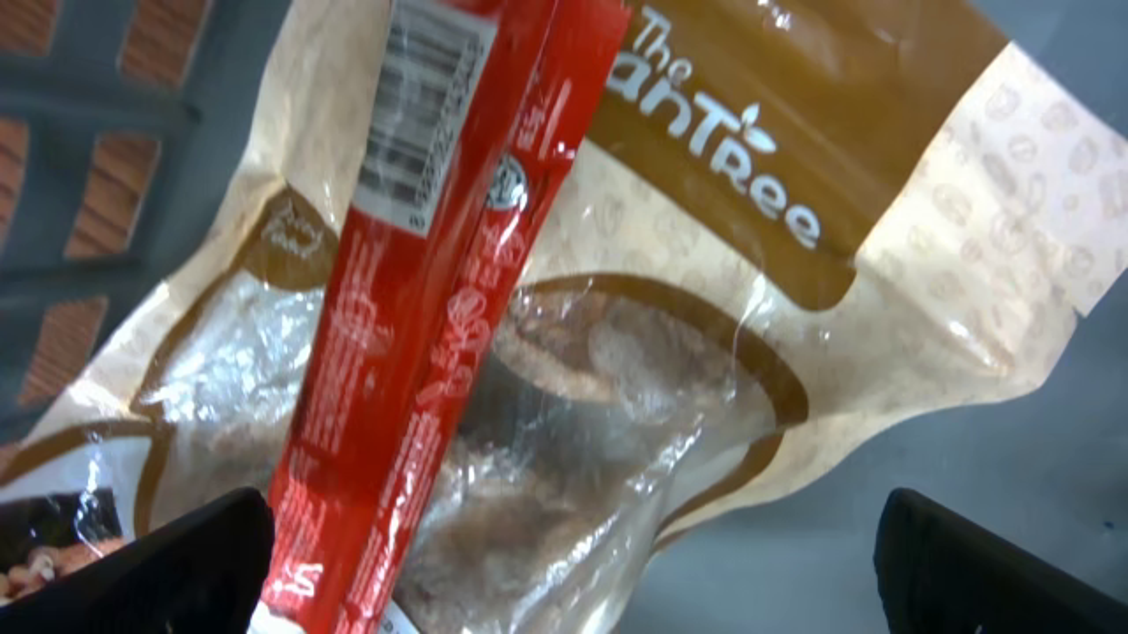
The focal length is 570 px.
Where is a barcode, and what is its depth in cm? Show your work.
Position in the image: (441, 41)
Edge pixels: (376, 101), (460, 129)
Span in the image = sqrt((460 - 376)**2 + (129 - 101)**2) = 89 px
Physical span ~ 1.5 cm
Depth = focal length * physical span / span in the image = 570 * 1.5 / 89 = 9.6 cm
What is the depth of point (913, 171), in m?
0.106
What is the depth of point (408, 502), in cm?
11.3
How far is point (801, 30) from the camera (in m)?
0.104
